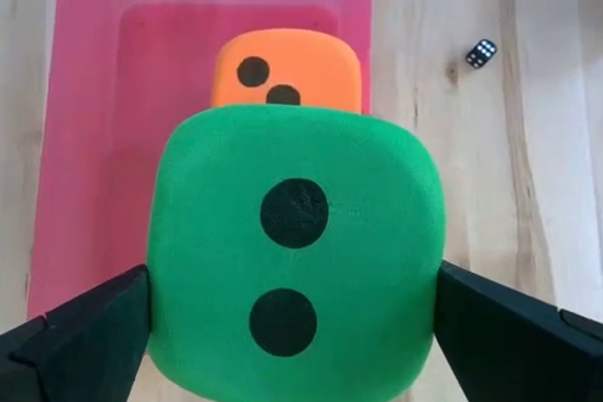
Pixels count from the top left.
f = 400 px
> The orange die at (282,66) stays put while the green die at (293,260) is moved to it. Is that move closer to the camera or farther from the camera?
farther
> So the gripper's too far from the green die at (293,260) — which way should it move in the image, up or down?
up
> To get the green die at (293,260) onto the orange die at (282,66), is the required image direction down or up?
up
